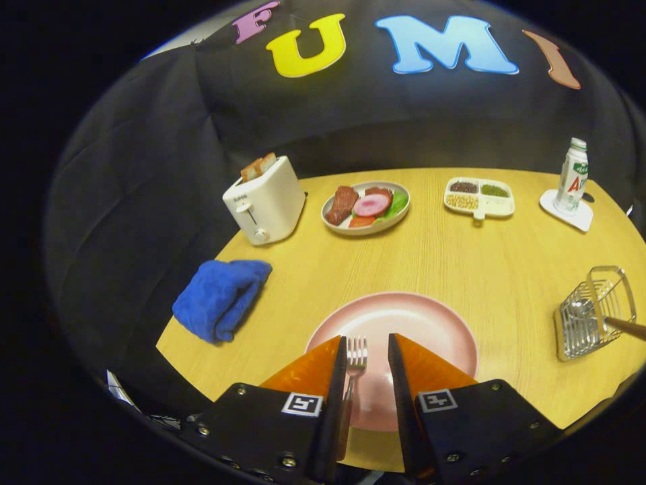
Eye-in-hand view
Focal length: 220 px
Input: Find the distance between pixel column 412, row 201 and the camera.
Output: Approximately 18.4in.
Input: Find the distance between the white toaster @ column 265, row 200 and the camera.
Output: Approximately 16.8in.
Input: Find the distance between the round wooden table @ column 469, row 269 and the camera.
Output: Approximately 10.6in.
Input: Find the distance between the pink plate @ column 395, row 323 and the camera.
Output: Approximately 9.3in.
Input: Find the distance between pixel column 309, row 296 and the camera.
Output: Approximately 13.2in.
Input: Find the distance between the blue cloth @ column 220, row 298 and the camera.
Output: Approximately 12.3in.
